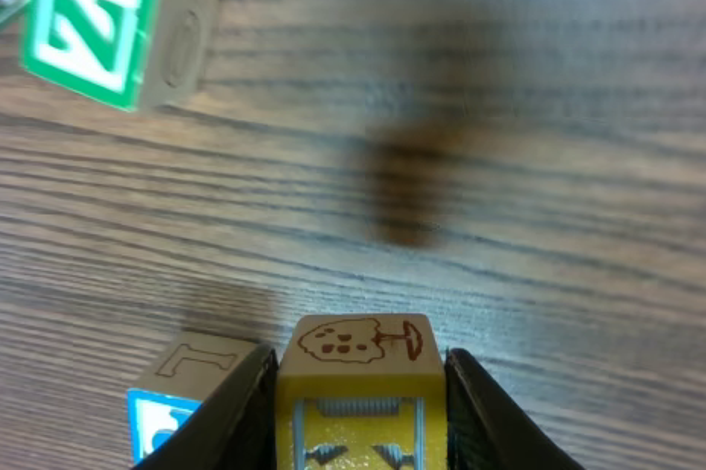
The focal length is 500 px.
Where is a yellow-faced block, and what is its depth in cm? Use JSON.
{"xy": [359, 411], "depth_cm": 8.3}
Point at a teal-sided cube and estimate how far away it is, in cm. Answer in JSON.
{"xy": [119, 19], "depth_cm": 10.6}
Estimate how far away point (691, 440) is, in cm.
14.8
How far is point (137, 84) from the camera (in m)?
0.111
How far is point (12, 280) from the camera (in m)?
0.175
